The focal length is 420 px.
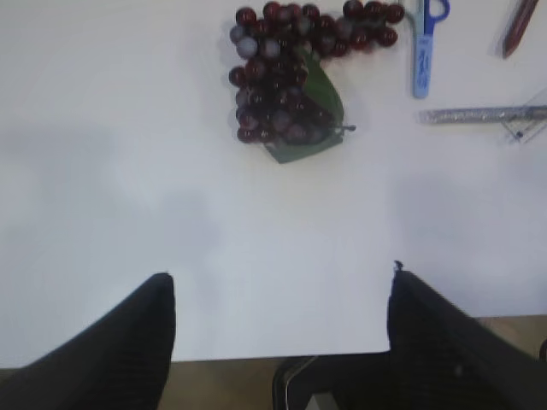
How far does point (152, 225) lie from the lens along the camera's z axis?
0.372 metres

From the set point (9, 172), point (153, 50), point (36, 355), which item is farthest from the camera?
point (153, 50)

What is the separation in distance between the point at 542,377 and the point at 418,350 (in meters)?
0.031

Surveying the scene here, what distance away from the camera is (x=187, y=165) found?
1.263 feet

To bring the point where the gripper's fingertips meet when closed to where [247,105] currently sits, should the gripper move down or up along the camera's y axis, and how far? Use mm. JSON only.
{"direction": "up", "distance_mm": 105}

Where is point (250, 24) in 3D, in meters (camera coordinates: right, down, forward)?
(-0.020, -0.145, 0.369)

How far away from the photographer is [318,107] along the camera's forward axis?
319 mm

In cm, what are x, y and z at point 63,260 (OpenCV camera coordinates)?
(-18.0, 6.0, 36.2)

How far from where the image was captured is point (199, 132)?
1.288 feet

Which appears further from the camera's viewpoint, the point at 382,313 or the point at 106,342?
the point at 382,313

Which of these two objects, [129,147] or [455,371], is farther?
[129,147]

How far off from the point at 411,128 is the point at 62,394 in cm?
38.3

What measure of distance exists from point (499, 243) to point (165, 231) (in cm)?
29.6

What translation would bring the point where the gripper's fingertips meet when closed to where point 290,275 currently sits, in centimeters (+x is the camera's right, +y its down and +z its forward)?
(1.2, 4.2, 24.5)

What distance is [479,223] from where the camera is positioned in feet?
1.247

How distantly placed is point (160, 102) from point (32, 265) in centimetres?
18.0

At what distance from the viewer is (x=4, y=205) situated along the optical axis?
14.63 inches

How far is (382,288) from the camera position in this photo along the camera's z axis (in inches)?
14.37

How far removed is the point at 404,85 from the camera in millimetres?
410

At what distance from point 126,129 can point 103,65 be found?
70 mm

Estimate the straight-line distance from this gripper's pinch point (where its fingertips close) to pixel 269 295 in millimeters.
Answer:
248

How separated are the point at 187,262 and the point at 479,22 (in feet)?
1.222

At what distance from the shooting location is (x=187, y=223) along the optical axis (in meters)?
0.373

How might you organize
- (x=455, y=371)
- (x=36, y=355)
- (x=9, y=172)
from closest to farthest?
(x=455, y=371)
(x=36, y=355)
(x=9, y=172)

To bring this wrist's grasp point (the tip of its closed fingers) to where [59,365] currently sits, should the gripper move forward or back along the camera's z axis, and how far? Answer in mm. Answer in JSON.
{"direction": "back", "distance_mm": 46}

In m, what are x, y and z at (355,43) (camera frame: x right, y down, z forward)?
(0.073, -0.133, 0.382)
